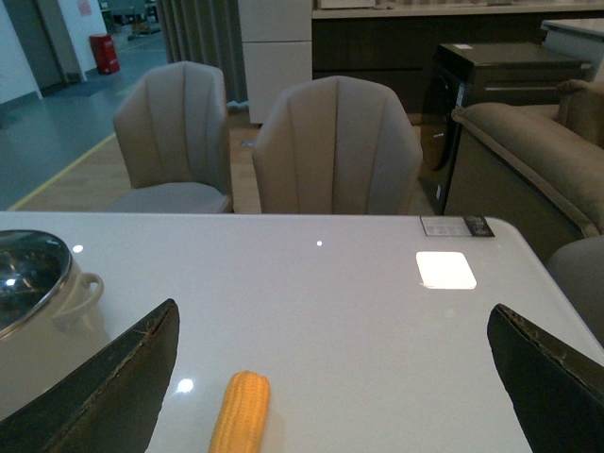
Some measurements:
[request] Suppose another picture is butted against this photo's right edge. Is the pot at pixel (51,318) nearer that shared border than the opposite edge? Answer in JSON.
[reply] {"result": "no"}
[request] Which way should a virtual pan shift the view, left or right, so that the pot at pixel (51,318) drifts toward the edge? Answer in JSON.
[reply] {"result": "right"}
